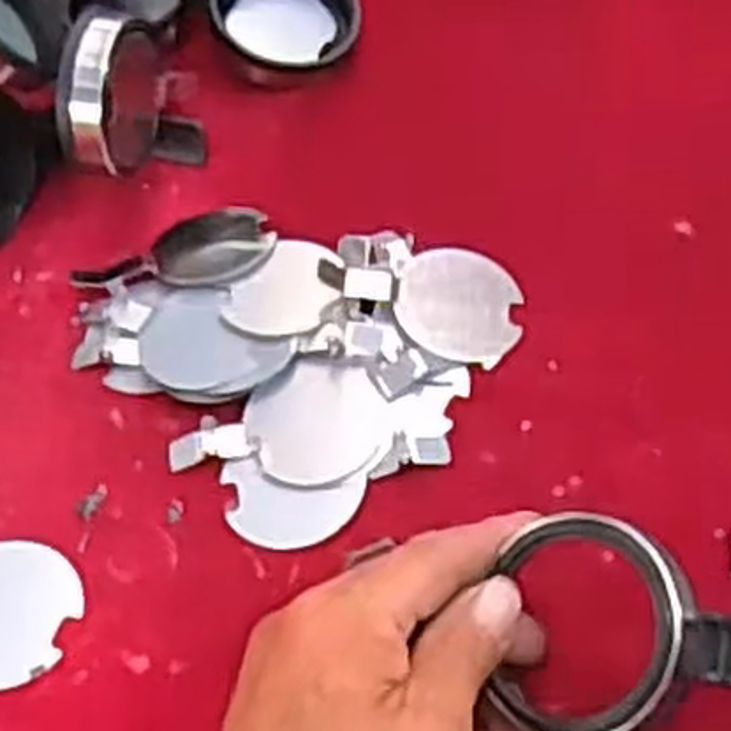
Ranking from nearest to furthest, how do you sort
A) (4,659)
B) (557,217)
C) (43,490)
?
(4,659), (43,490), (557,217)

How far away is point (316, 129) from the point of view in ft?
1.914

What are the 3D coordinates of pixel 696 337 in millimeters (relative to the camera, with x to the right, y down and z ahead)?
(134, -11, 497)

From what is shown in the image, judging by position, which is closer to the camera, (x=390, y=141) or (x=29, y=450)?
(x=29, y=450)

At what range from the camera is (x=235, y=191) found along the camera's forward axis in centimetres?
56.3

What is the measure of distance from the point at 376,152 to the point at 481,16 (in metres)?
0.101

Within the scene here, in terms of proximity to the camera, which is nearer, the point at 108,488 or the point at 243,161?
the point at 108,488

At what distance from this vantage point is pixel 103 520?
0.473 metres

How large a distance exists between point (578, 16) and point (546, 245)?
0.151 metres

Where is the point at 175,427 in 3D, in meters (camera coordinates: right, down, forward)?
(-0.074, 0.024, 0.491)

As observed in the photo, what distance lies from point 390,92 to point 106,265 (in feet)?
0.523

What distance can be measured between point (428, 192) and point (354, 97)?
0.066 m

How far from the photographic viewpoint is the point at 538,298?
0.514 meters

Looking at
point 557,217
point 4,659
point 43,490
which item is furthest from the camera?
point 557,217

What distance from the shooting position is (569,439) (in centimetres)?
47.6

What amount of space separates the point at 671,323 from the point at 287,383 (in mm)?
158

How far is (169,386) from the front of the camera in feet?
1.617

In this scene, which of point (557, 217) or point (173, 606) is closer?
point (173, 606)

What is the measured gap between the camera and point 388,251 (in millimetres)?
520

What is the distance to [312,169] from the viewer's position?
0.570 metres

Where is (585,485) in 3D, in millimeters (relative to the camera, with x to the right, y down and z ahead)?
(82, 45, 462)

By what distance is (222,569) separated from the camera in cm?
45.7

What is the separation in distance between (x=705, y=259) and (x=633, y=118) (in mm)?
95
